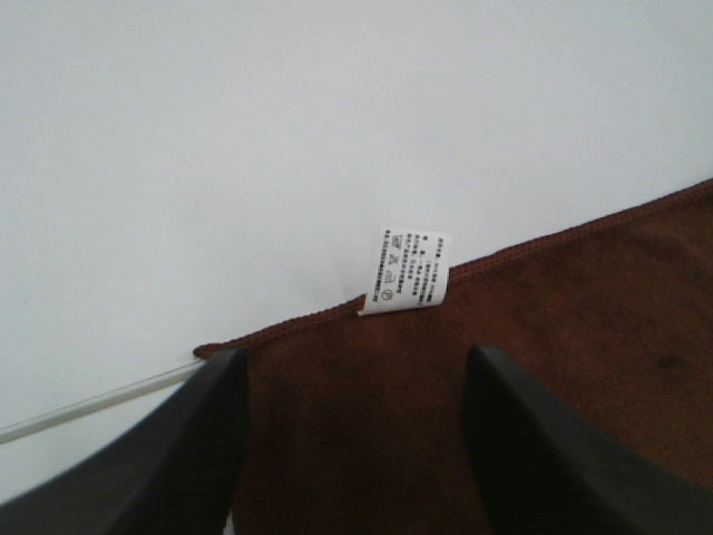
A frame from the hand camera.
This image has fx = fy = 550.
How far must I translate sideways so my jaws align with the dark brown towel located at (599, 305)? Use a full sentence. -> I need to move sideways to line up with the dark brown towel located at (599, 305), and the move is 0.092 m to the right.
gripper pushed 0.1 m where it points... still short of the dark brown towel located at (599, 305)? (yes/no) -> no
